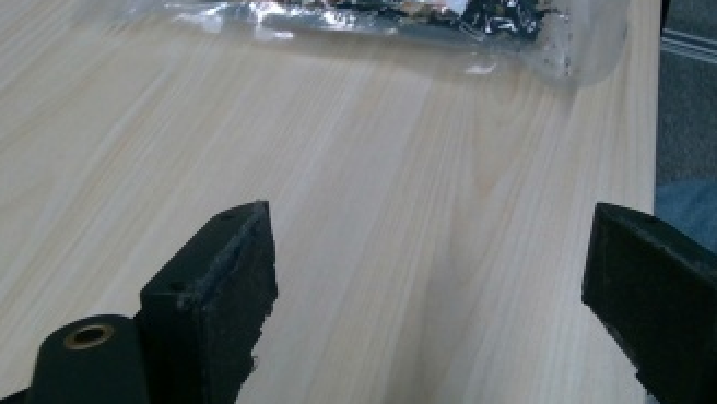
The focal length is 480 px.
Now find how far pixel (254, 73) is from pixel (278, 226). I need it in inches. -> Straight line: 3.4 inches.
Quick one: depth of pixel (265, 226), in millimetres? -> 97 millimetres or so.
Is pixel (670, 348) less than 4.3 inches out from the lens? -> Yes
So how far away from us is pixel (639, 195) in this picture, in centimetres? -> Roughly 19.2 centimetres from the viewpoint.
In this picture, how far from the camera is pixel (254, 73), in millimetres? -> Around 231 millimetres.
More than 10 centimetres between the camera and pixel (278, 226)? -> Yes
